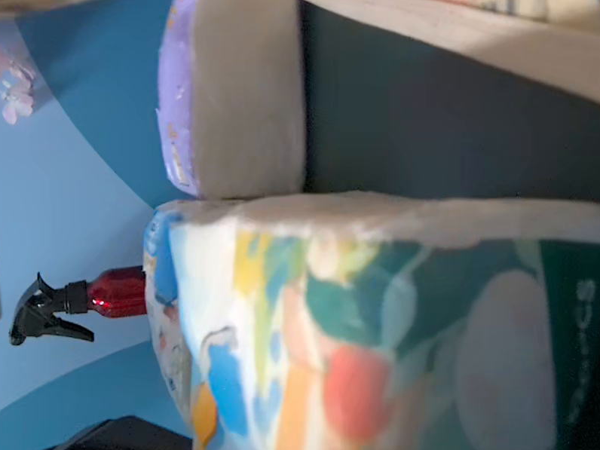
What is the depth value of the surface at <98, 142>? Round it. Roughly 64 centimetres.
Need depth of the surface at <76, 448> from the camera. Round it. Somewhere near 17 centimetres.
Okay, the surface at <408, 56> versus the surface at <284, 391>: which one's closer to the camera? The surface at <284, 391>, by the look of it.
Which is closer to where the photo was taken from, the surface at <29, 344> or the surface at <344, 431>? The surface at <344, 431> is in front.
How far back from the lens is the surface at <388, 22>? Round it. Maybe 17 centimetres.
